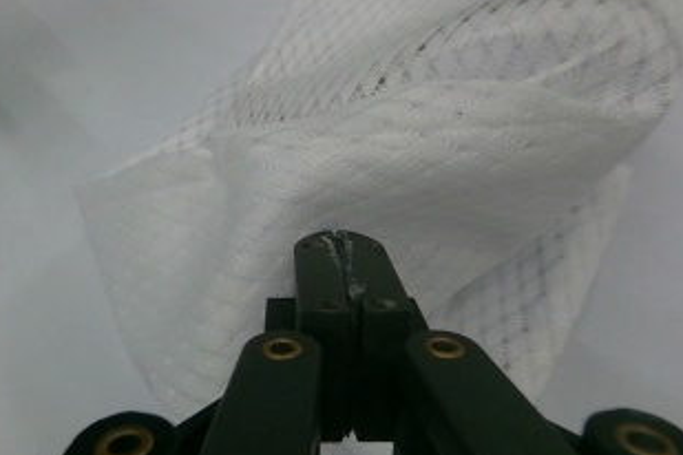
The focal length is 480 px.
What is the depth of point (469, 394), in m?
0.063
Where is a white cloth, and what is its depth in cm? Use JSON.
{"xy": [436, 160], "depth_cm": 13.3}
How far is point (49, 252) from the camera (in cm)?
19.0
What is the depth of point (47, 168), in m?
0.215
